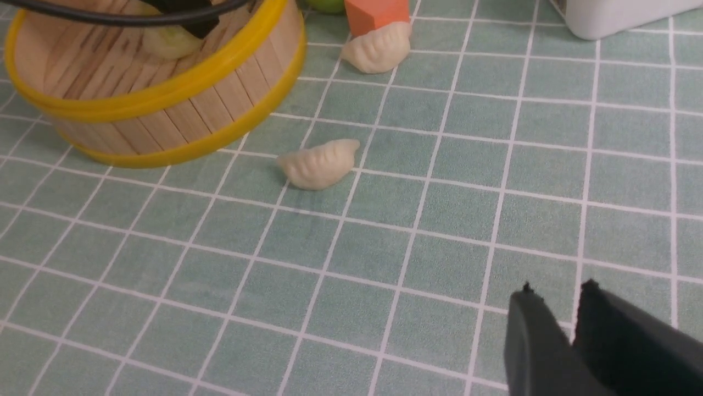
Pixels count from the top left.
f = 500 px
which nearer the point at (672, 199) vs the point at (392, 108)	The point at (672, 199).
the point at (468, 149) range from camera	34.2 cm.
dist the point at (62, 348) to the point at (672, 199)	38.1 cm.
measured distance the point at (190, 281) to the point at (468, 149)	20.4 cm.
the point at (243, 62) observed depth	34.7 cm.
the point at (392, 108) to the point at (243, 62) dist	11.3 cm.
